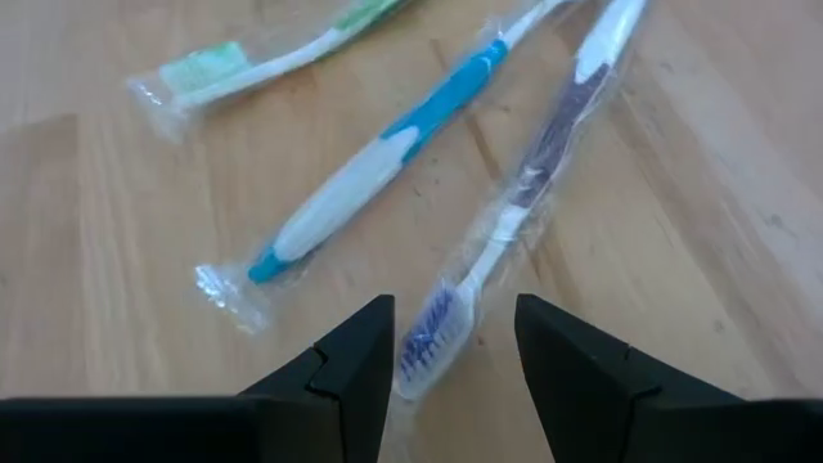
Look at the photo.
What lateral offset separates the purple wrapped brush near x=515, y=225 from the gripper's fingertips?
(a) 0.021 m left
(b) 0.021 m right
b
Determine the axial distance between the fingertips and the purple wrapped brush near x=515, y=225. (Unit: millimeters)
26 mm
